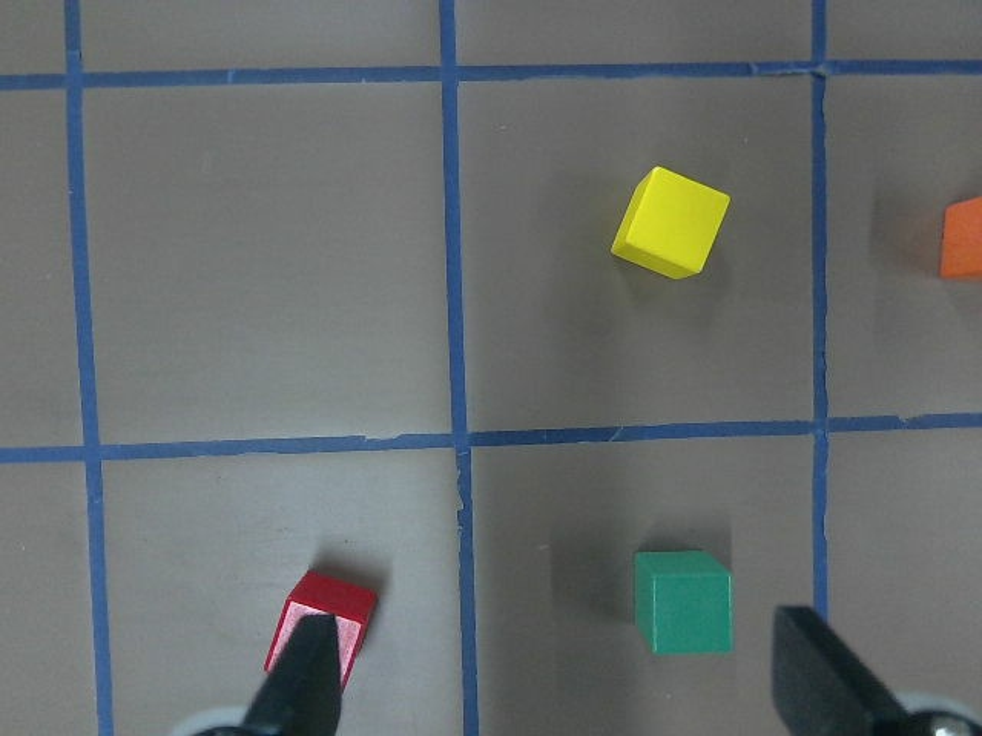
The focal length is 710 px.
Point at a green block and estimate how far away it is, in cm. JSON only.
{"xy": [683, 603], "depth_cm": 43.1}
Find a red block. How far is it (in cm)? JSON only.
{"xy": [341, 594], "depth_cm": 45.9}
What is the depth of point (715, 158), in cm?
47.1
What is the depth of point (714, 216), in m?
0.42
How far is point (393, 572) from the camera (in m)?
0.47
